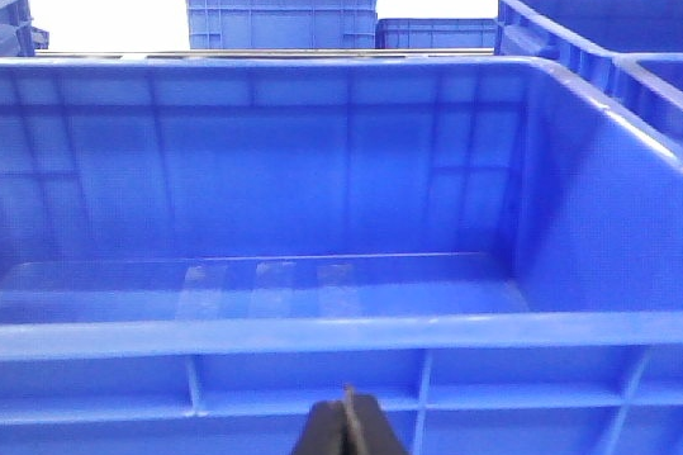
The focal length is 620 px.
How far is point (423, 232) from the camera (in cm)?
47.1
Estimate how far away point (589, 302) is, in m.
0.344
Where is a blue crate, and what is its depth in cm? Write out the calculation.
Location: (223, 22)
Edges: (189, 22), (375, 22)
Apparent size = 375 - 189 = 186 px
Actual size ≈ 31.8 cm
Distance = focal length * actual size / apparent size = 620 * 31.8 / 186 = 106.0 cm
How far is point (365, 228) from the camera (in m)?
0.466
